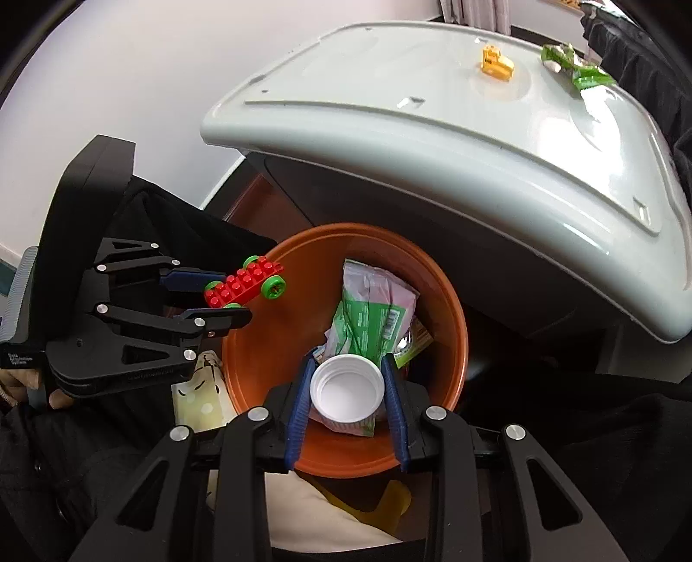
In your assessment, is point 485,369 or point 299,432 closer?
point 299,432

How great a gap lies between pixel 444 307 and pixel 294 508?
210mm

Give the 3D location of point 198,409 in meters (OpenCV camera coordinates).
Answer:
(-0.137, 0.101, 0.202)

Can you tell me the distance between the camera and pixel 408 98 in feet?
0.63

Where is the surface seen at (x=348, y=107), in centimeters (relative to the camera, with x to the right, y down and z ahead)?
(0.0, -18.3, 20.7)

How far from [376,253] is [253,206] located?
57.0 centimetres

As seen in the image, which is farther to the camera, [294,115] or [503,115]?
[294,115]

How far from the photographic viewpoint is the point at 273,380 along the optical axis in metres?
0.28

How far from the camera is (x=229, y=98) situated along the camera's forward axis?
11.54 inches

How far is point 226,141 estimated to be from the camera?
0.839ft

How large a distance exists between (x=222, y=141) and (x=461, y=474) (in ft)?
1.20

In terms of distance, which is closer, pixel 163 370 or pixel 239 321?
pixel 163 370

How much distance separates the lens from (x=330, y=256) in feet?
0.95

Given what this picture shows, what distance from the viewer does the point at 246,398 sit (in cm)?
22.9

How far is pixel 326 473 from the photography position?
0.597ft

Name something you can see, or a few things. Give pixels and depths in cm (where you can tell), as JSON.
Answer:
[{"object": "yellow toy", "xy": [498, 63]}, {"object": "white plastic cap", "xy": [347, 388], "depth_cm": 11.8}, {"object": "grey lidded box", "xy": [454, 130], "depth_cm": 16.8}, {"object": "orange bin", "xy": [277, 359], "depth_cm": 30.3}, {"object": "green wrapper", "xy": [571, 65]}]

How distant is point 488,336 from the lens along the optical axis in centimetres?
43.5

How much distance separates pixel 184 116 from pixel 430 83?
1.888ft
